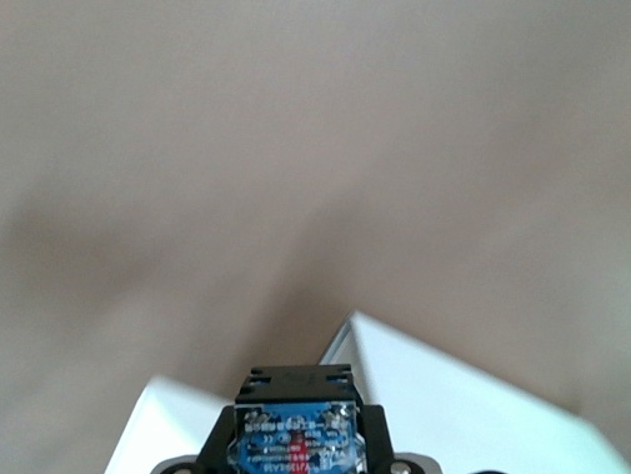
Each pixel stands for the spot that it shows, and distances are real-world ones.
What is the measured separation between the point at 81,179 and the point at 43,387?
0.241 metres

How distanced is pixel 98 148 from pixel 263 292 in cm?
21.1

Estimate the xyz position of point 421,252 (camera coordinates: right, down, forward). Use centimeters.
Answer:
(11.2, 1.6, 50.7)

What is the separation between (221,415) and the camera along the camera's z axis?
0.493ft

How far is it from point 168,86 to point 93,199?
0.432ft

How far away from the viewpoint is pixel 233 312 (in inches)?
20.41

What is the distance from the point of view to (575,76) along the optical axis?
45.9 cm

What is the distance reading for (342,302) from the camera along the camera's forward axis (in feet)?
1.707

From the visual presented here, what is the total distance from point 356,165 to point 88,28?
10.46 inches

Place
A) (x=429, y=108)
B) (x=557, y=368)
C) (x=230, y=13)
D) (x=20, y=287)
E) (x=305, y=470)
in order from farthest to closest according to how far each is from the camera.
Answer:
(x=557, y=368)
(x=20, y=287)
(x=429, y=108)
(x=230, y=13)
(x=305, y=470)

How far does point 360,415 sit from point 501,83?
0.404 metres

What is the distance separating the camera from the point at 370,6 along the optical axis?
17.03 inches

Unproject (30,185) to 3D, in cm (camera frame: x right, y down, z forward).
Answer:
(-27.0, -4.8, 46.8)

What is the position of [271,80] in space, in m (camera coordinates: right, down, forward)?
(-0.040, -0.143, 0.449)

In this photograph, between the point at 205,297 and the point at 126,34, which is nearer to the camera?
the point at 126,34

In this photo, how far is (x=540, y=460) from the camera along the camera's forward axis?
16.73 inches

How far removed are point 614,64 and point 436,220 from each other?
0.224 meters

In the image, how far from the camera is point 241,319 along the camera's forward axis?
20.52 inches

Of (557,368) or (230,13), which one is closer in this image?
(230,13)

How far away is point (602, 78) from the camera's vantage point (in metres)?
0.460

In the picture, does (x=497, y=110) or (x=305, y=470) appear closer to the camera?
(x=305, y=470)

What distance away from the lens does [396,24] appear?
43.8cm

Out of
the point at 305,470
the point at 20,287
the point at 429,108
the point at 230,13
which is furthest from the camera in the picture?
the point at 20,287
